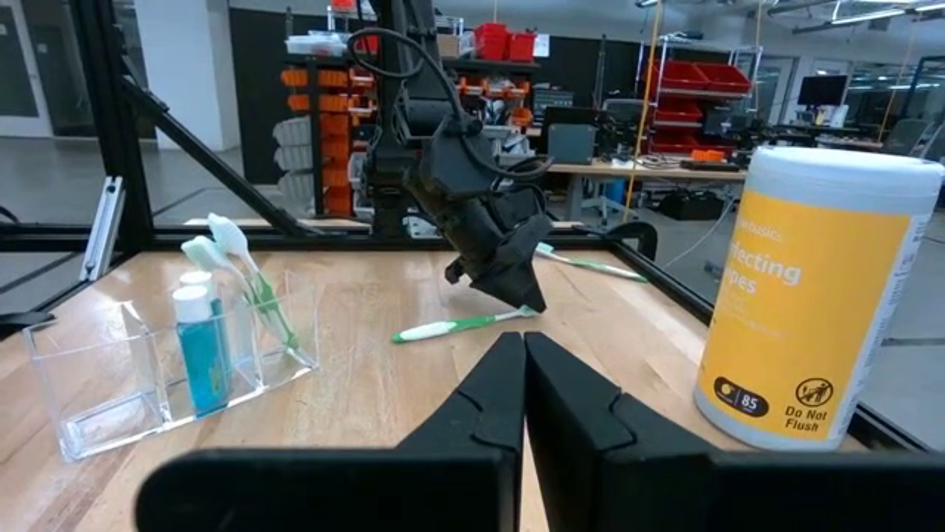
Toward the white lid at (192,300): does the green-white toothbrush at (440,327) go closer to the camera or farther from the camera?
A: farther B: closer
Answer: B
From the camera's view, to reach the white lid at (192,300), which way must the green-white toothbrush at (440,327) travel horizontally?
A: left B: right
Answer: A
